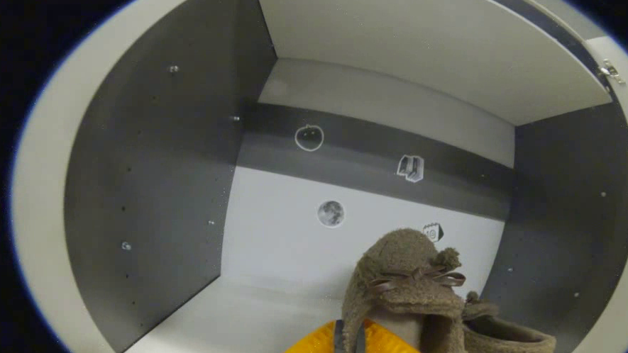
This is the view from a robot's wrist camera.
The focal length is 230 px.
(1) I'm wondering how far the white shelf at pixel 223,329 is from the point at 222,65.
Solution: They're about 32.7cm apart.
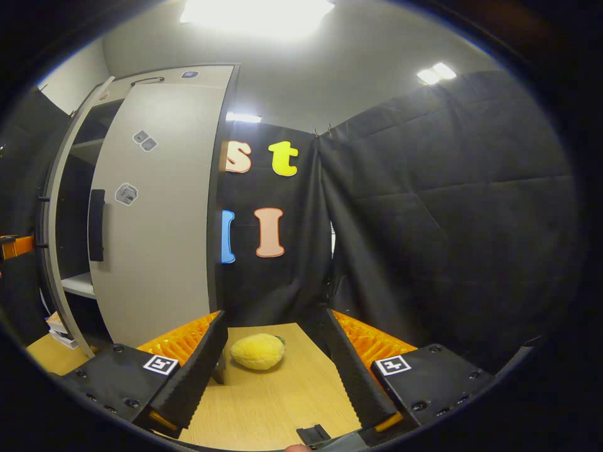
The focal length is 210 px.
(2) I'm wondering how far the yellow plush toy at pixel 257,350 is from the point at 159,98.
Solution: They're about 87.4cm apart.
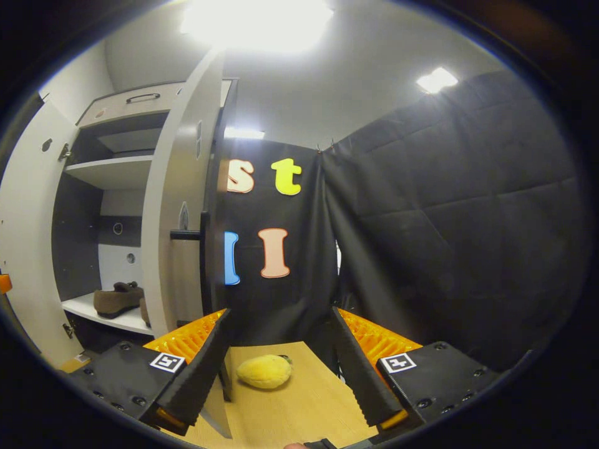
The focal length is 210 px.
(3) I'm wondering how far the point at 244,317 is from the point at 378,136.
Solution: They're about 137.3cm apart.
